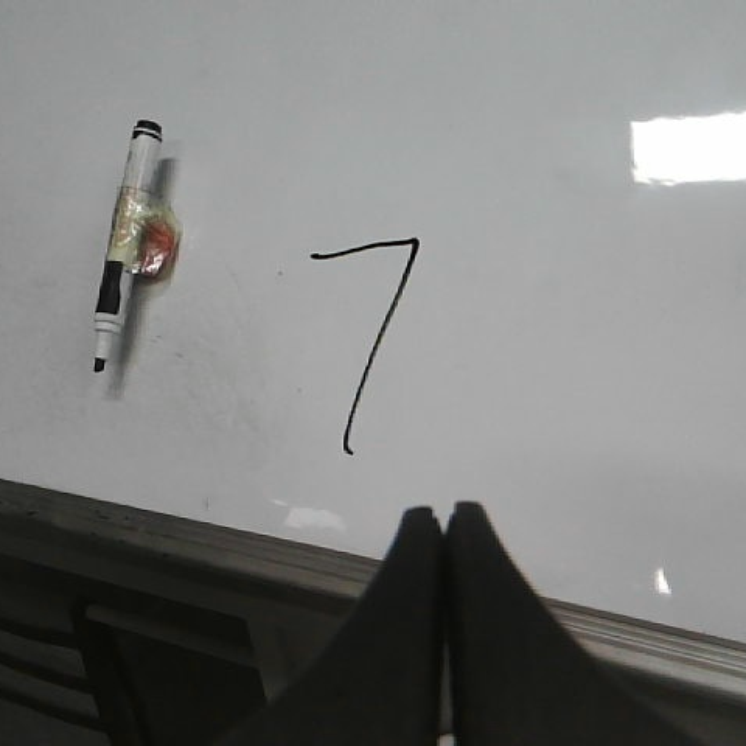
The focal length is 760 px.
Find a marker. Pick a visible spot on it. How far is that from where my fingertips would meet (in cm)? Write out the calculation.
Where the fingertips would meet: pixel (447, 563), depth ~ 11.7 cm
Marker: pixel (145, 146), depth ~ 41.8 cm
Ahead = object depth - fingertip depth = 41.8 - 11.7 = 30.1 cm
Right of the fingertips ~ -16.3 cm
Down from the fingertips ~ -14.6 cm
Distance = sqrt(ahead**2 + right**2 + down**2) = sqrt(30.1**2 + (-16.3)**2 + (-14.6)**2) = 37.2 cm
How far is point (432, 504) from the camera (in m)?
0.33
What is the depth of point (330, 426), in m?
0.36
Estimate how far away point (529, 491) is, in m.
0.32
